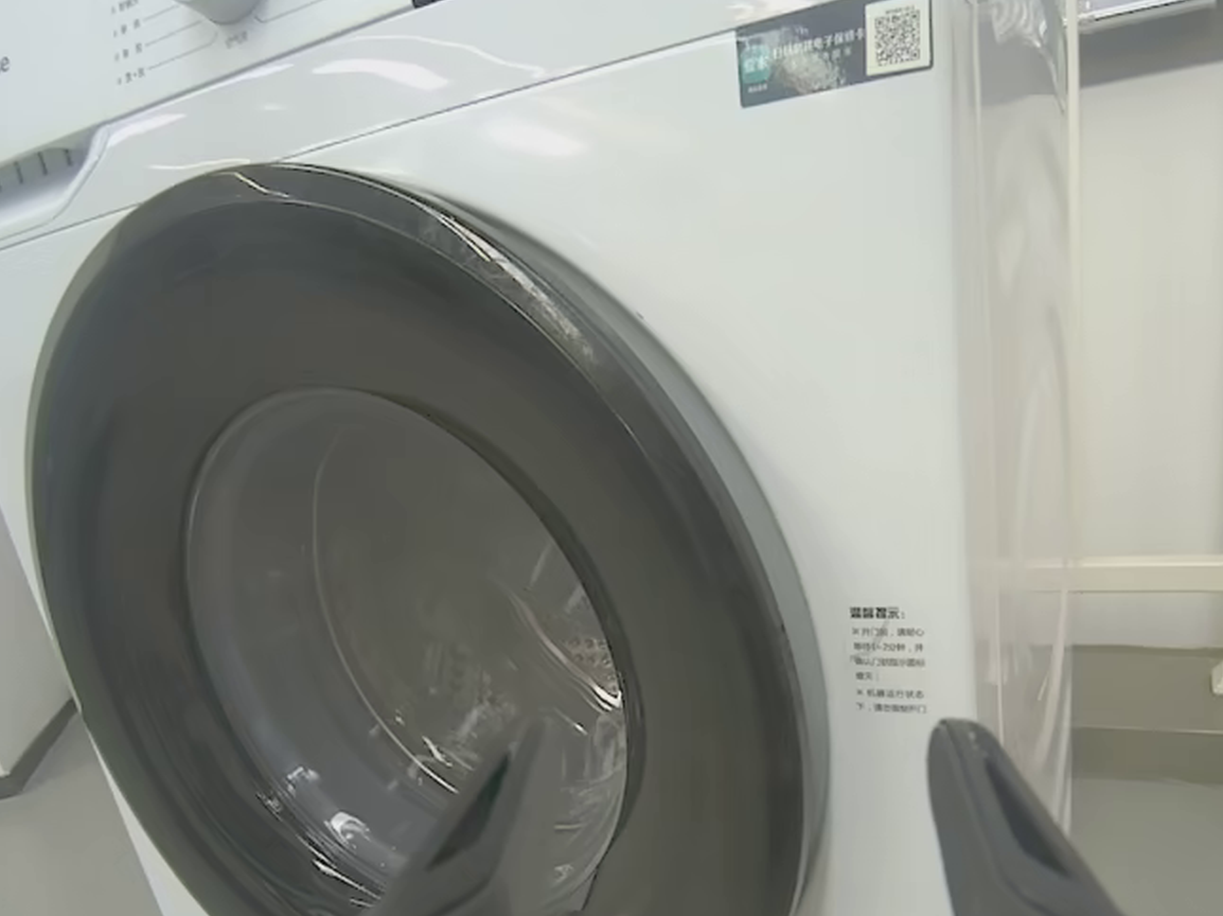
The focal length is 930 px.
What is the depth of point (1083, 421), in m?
1.043
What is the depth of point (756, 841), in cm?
36.5
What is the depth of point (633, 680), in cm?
38.3
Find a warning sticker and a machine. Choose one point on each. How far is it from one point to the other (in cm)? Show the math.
Warning sticker: pixel (892, 648), depth ≈ 35.4 cm
Machine: pixel (496, 241), depth ≈ 32.7 cm
Difference across the image ≈ 20.5 cm
Depth difference = 35.4 - 32.7 = 2.7 cm
Distance = √(difference across the image² + depth difference²) = √(20.5² + 2.7²) = 20.7 cm
